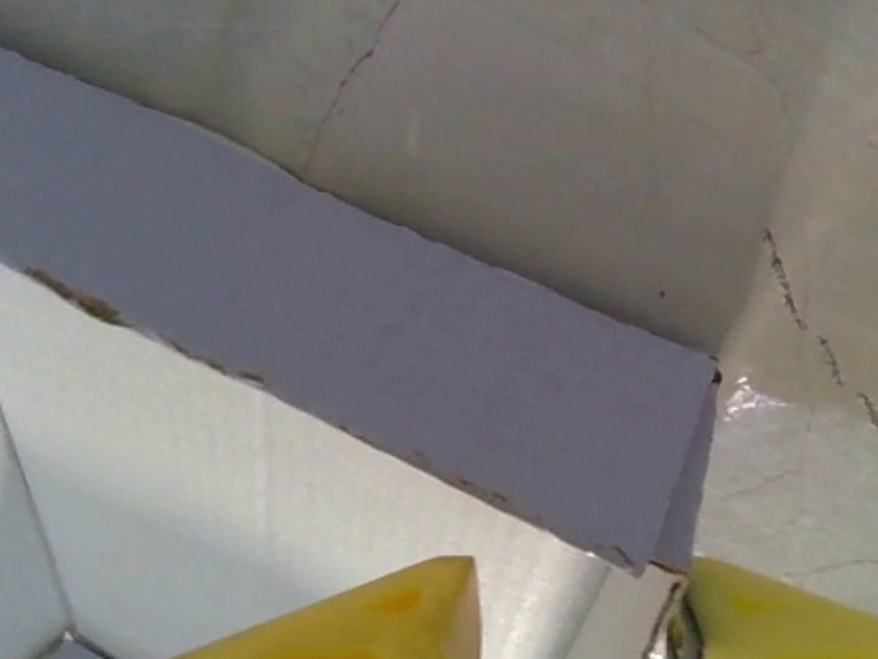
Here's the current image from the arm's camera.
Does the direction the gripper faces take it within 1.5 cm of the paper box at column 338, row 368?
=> No
